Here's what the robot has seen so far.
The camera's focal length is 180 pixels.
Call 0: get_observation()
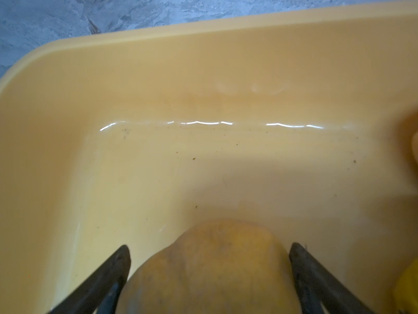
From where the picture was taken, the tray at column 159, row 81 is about 0.126 m away.
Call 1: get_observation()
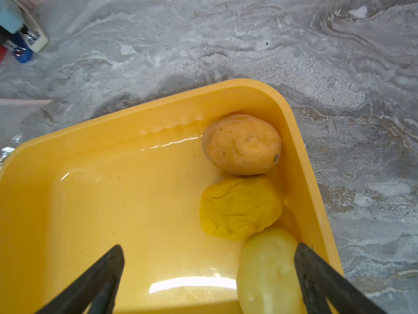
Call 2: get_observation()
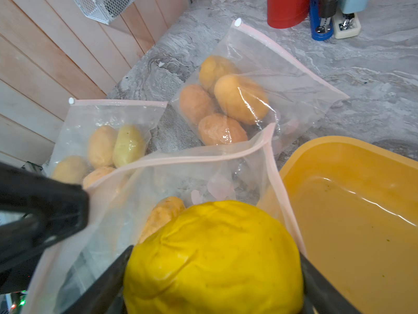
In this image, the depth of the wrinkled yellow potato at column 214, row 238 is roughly 0.067 m.
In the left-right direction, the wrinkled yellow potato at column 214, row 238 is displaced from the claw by 0.001 m right.
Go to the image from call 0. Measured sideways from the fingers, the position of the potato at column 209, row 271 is 0.001 m left.
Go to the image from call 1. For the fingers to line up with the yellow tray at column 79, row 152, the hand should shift 0.192 m left.
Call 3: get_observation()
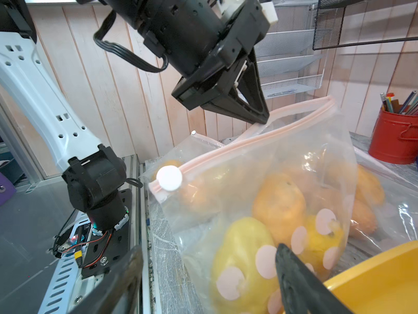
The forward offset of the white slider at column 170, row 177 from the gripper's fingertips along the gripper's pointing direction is 0.042 m.
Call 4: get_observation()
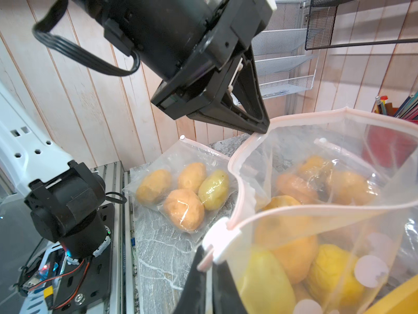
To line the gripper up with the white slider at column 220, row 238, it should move 0.004 m right and 0.018 m up.
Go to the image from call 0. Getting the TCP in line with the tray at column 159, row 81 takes 0.038 m left and 0.075 m up.
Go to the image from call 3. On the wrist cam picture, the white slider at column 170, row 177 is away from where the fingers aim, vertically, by 0.019 m up.
